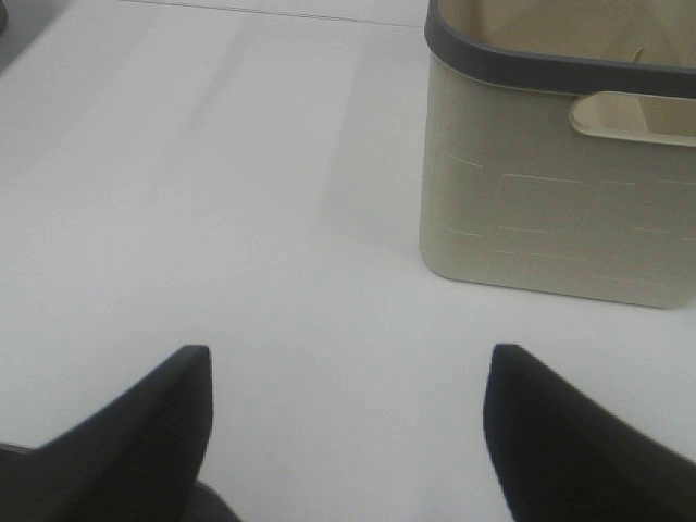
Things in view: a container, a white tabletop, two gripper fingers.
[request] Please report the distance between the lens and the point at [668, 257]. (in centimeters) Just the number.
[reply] 36.2
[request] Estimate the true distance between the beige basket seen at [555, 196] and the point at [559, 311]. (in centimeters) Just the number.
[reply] 12.0
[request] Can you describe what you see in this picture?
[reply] Two dark gripper fingers reach in from the bottom over a white tabletop, with a plastic container standing at the upper right.
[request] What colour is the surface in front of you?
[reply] The surface is white.
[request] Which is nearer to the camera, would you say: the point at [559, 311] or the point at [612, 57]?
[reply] point at [559, 311]
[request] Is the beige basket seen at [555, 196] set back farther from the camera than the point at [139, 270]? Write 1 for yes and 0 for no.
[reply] 0
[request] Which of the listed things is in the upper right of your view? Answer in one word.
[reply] Container
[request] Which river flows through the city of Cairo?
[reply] The Nile
